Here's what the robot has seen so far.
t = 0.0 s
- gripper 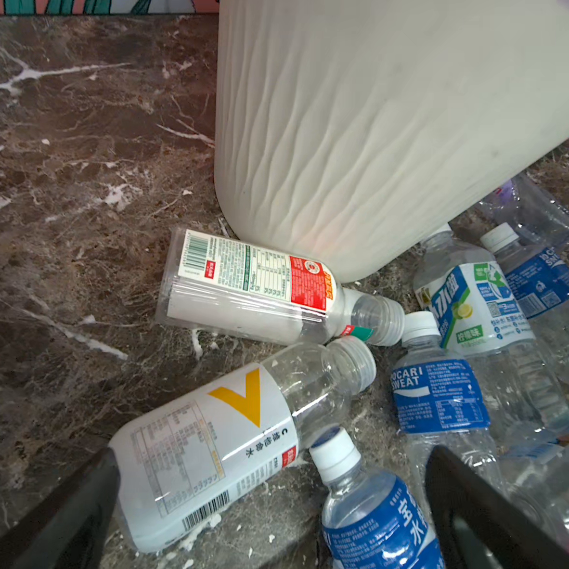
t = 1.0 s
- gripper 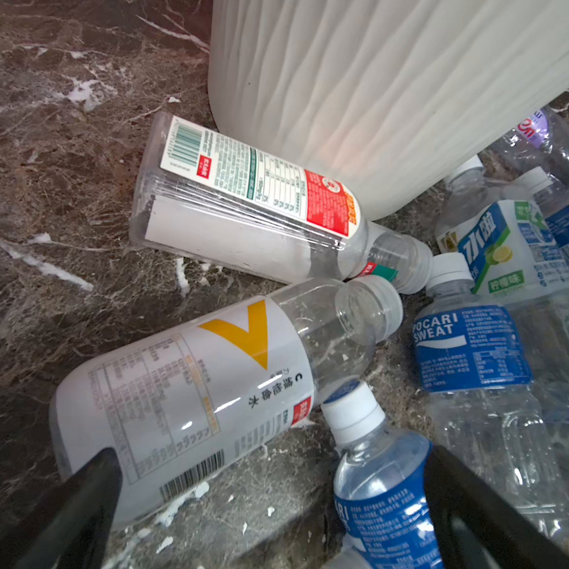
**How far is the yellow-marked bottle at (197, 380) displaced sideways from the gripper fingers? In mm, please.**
It comes to 28 mm to the left.

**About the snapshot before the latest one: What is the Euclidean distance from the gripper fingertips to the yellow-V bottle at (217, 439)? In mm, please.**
roughly 99 mm

